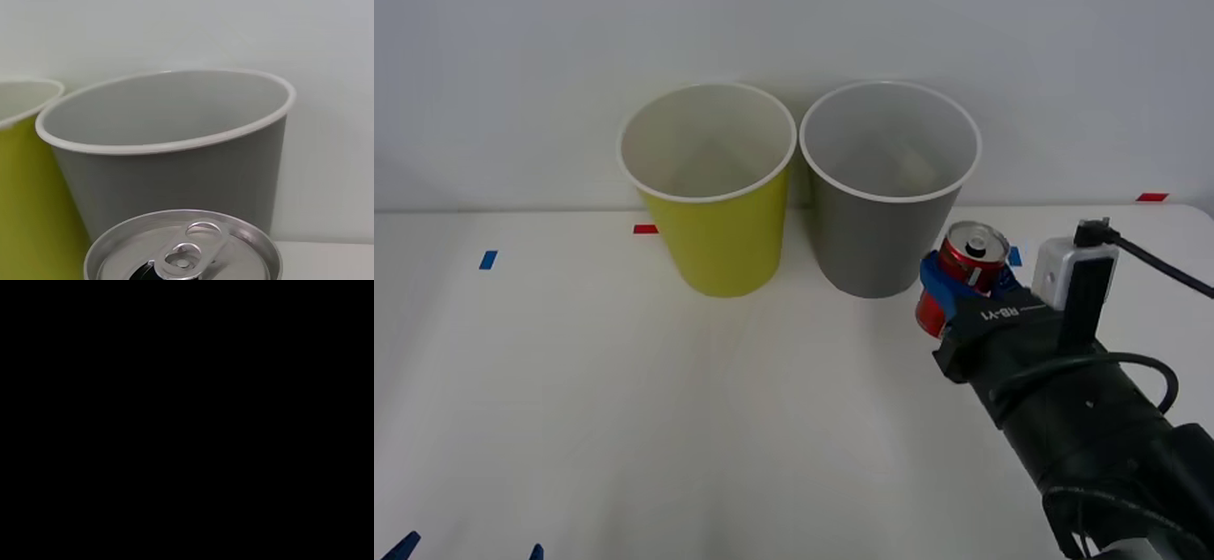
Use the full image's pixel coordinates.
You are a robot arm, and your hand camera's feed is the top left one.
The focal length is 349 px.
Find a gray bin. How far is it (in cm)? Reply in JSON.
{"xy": [172, 150], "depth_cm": 20.8}
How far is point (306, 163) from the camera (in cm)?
40.9
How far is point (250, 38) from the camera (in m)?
0.349
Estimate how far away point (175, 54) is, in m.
0.370
